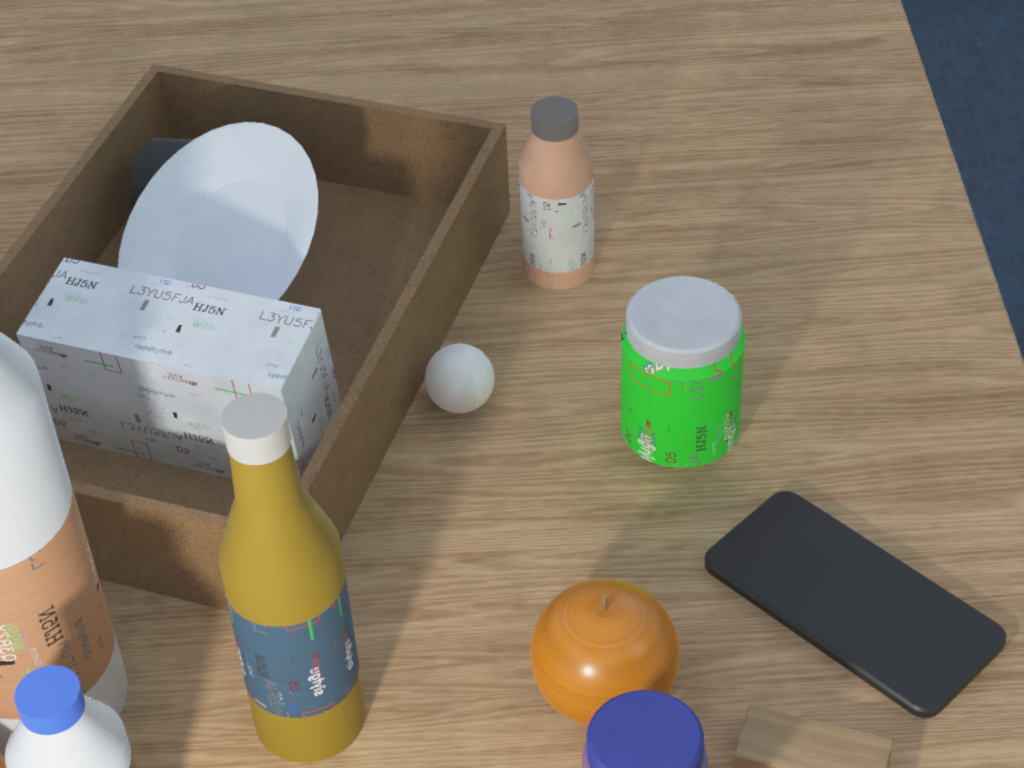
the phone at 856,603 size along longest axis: 6 inches
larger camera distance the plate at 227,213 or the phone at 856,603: the plate
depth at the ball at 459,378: 46 inches
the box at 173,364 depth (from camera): 43 inches
